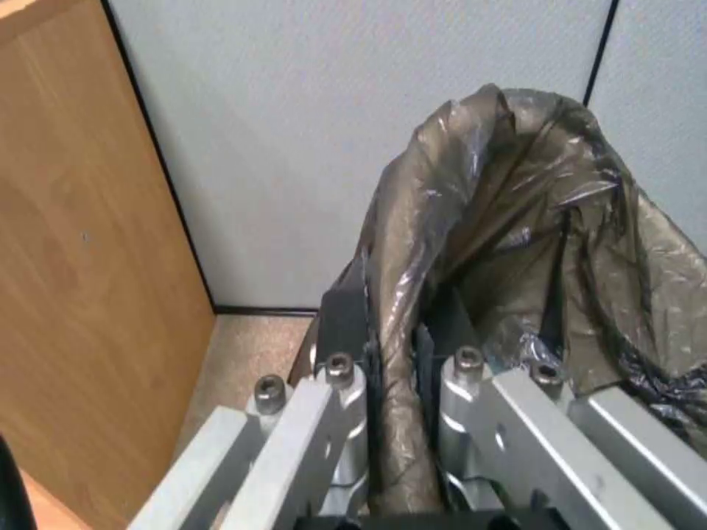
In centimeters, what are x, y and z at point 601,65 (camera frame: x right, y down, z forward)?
(26.6, -16.3, 38.0)

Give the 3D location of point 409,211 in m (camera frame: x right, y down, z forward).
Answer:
(0.020, -0.015, 0.123)

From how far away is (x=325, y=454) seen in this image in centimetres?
8.5

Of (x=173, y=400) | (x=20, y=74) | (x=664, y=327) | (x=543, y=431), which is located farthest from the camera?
(x=173, y=400)

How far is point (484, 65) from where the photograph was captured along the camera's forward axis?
38.8 centimetres

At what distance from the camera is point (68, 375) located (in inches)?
14.27

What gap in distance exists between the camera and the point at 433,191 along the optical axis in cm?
12.4

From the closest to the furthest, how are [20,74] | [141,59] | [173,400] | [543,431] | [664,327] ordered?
[543,431] < [664,327] < [20,74] < [141,59] < [173,400]

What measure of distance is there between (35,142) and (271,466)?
15.42 inches

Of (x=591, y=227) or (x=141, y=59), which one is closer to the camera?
(x=591, y=227)

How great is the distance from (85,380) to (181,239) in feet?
0.71

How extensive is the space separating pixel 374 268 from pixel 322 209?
1.320ft

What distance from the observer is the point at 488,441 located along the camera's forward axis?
90 millimetres

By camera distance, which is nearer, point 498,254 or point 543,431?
point 543,431

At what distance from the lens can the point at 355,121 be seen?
439 millimetres

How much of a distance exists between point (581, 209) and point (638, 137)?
371 mm

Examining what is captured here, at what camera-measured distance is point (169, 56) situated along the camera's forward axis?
417mm

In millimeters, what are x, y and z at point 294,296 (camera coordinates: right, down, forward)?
(-99, 36, 637)

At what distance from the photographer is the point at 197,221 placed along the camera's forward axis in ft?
1.83

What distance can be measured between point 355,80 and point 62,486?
0.44 m

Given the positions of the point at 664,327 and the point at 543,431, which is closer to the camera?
the point at 543,431

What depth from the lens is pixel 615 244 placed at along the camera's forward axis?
0.491 ft

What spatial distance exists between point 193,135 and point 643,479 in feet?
1.67
